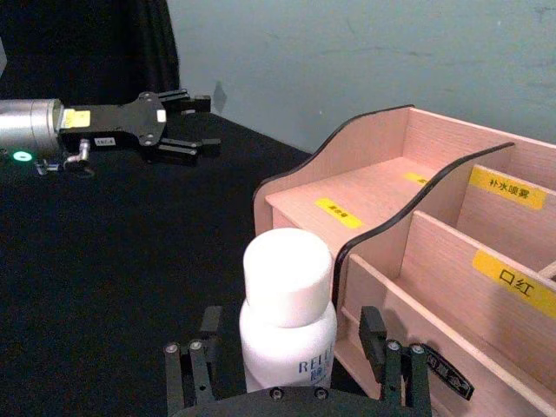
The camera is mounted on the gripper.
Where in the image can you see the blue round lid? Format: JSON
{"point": null}
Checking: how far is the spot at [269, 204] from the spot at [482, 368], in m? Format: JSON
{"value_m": 0.198}
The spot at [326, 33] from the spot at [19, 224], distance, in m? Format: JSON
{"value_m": 0.487}
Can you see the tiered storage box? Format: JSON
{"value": true}
